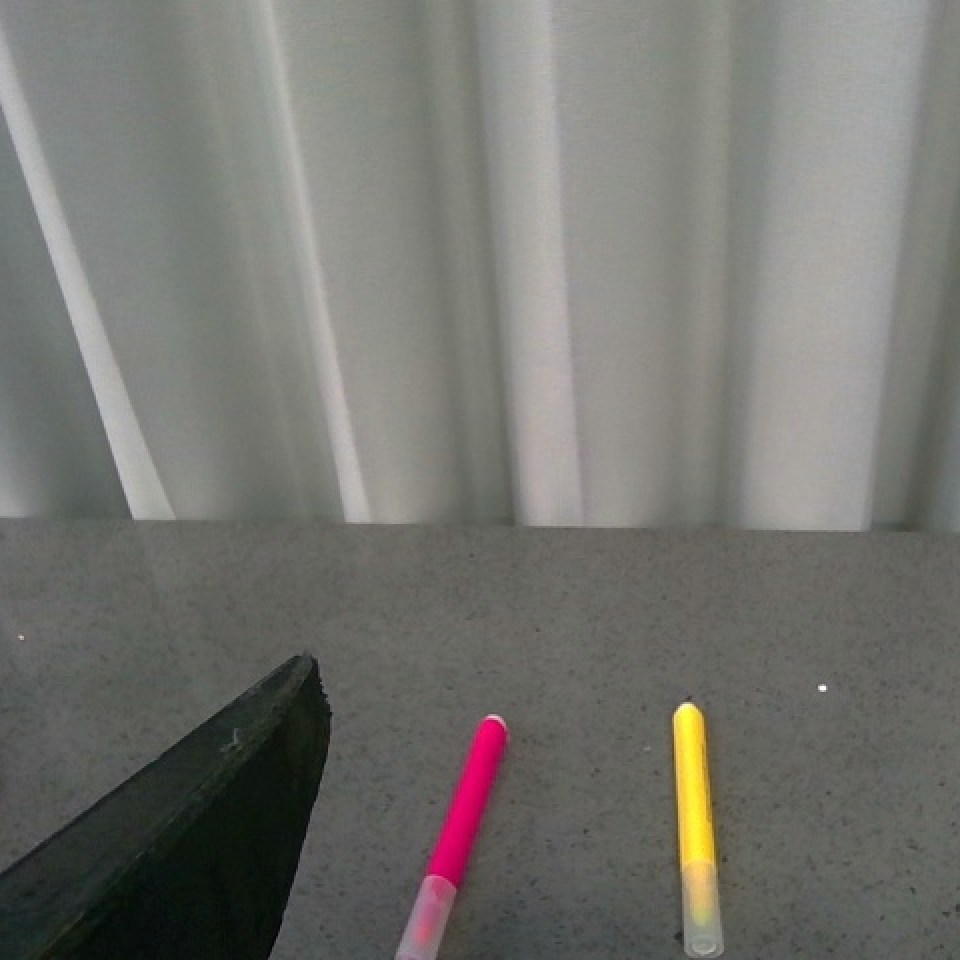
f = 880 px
In gripper-forward terms, how far away is the pink pen from the tips, in centimeters? A rough figure will do. Number only.
Answer: 15
For a straight-on approach to the pink pen, what lateral and vertical repositioning does the gripper need first, in centimeters? A rough figure will do. Number only. Use signs: + is right and up.
Answer: -8, -26
